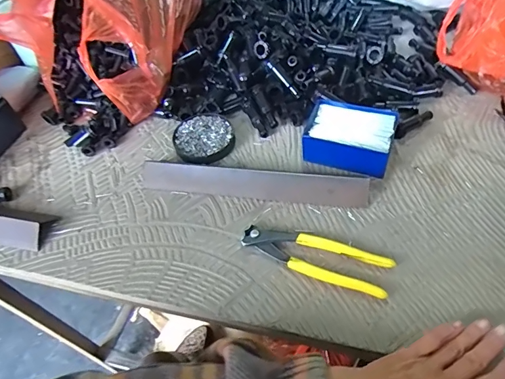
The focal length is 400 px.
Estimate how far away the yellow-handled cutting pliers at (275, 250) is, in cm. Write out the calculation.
Edges: (241, 244), (383, 288)
Actual span across the view ~ 15.9 cm
Apparent span = sqrt((383 - 241)**2 + (288 - 244)**2) = 149 px
Depth = focal length * actual span / apparent span = 400 * 15.9 / 149 = 42.7 cm
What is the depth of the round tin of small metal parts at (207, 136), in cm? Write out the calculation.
Edges: (172, 138), (235, 138)
Actual span across the view ~ 8.8 cm
Apparent span = 235 - 172 = 63 px
Depth = focal length * actual span / apparent span = 400 * 8.8 / 63 = 55.9 cm
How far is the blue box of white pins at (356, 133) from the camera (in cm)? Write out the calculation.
Edges: (304, 128), (391, 148)
Actual span across the view ~ 11.5 cm
Apparent span = sqrt((391 - 304)**2 + (148 - 128)**2) = 89 px
Depth = focal length * actual span / apparent span = 400 * 11.5 / 89 = 51.7 cm
